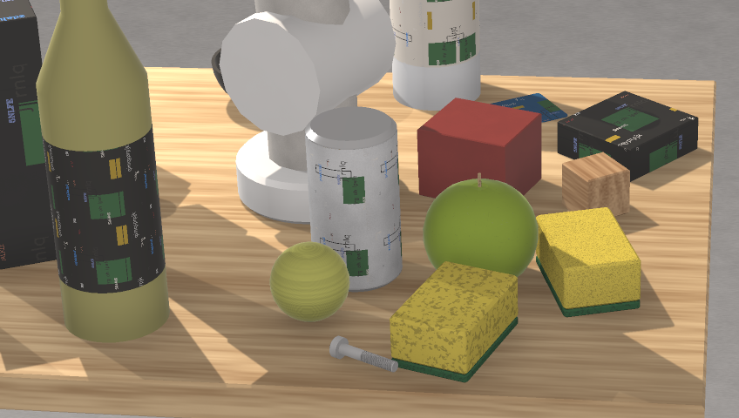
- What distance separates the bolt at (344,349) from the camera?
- 1.52 m
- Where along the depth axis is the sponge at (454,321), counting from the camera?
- 1.49 m
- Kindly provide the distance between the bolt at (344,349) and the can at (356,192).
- 0.12 m
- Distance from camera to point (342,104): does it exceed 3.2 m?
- nope
